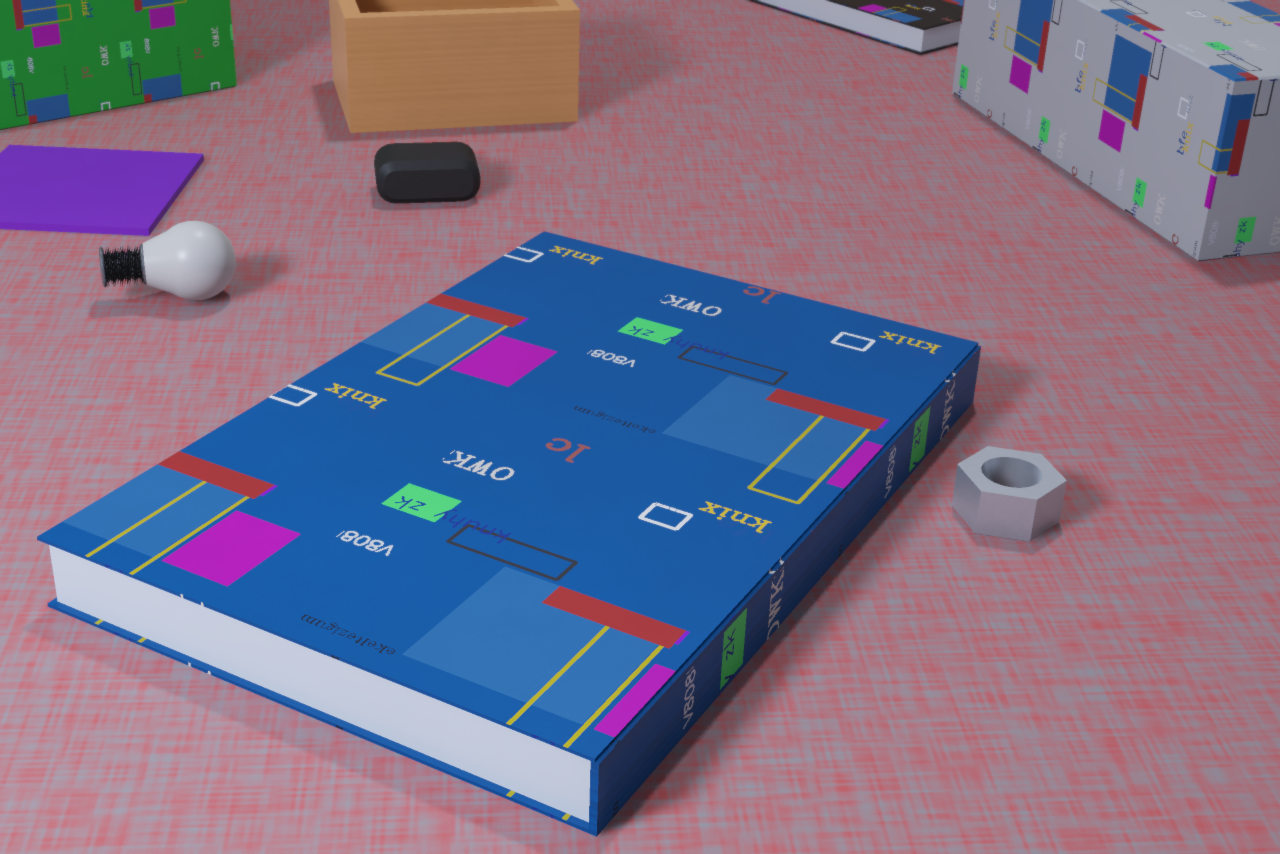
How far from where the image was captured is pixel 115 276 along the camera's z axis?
0.58 meters

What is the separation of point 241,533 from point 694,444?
0.403 feet

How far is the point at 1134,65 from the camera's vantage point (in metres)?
0.67

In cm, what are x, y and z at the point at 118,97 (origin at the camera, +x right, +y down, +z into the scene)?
(-22.4, -14.1, 75.1)

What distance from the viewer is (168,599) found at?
1.342 ft

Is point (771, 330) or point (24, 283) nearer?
point (771, 330)

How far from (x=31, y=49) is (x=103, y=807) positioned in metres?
0.44

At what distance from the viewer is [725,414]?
48.8 cm

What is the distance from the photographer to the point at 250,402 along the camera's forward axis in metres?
0.53

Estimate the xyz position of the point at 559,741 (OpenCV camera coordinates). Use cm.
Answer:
(-1.7, 6.5, 36.1)

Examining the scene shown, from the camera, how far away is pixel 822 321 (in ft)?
1.78

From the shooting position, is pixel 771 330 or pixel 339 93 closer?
pixel 771 330

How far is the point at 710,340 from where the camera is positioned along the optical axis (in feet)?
1.73

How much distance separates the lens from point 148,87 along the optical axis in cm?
75.8

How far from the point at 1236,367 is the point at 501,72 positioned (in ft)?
1.09

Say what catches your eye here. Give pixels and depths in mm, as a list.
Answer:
- book (525, 515): 438 mm
- tile (90, 188): 665 mm

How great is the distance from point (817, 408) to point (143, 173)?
32.1 centimetres

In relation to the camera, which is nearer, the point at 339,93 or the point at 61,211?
the point at 61,211
